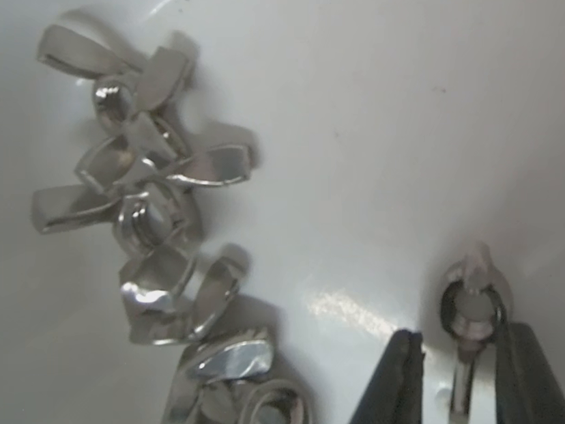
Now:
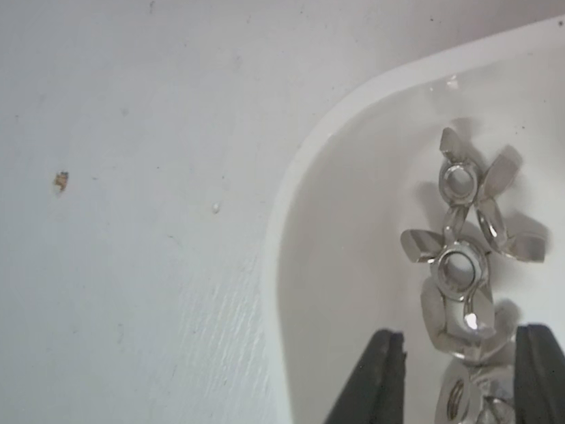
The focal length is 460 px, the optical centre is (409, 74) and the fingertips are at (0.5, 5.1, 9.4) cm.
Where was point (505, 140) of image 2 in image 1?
[167, 25]
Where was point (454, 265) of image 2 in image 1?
[152, 218]
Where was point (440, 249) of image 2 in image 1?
[108, 204]
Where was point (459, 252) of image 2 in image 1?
[147, 200]
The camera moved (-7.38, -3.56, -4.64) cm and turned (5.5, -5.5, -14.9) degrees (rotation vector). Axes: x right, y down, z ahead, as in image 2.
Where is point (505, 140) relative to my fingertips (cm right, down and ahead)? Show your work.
Match in image 1: (167, 25)
Lens distortion: small
Without the rotation = (167, 25) rotated by (-5.5, 5.5, 14.9) degrees = (236, 18)
Shift in x = 236 - 505 = -269 px
Pixels from centre = 236 - 409 = -173 px
Depth = (focal length * move right - pixels from centre * move ahead) / shift = (460 * (-7.38) - (-173) * (-4.64)) / (-269) = (-3394.8 - 802.72) / (-269) = -4197.52 / (-269) = 15.6 cm
Right of the camera = (x - centre x) * depth / focal length = (505 - 409) * 15.6 / 460 = 3.3 cm
Down from the camera = (y - centre y) * depth / focal length = (140 - 74) * 15.6 / 460 = 2.2 cm
Offset = (right, down, depth) - fingertips = (3.3, 2.2, 15.6) - (0.5, 5.1, 9.4) = (2.8, -2.9, 6.2) cm
Between the fingers? no
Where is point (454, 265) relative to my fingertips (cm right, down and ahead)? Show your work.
Match in image 1: (152, 218)
Lens distortion: small
Without the rotation = (152, 218) rotated by (-5.5, 5.5, 14.9) degrees = (168, 194)
Shift in x = 168 - 454 = -286 px
Pixels from centre = 168 - 409 = -241 px
Depth = (focal length * move right - pixels from centre * move ahead) / shift = (460 * (-7.38) - (-241) * (-4.64)) / (-286) = (-3394.8 - 1118.24) / (-286) = -4513.04 / (-286) = 15.8 cm
Right of the camera ≈ 1.5 cm
Down from the camera ≈ 6.1 cm
Offset = (right, down, depth) - fingertips = (1.5, 6.1, 15.8) - (0.5, 5.1, 9.4) = (1.0, 1.0, 6.4) cm
Between the fingers? no
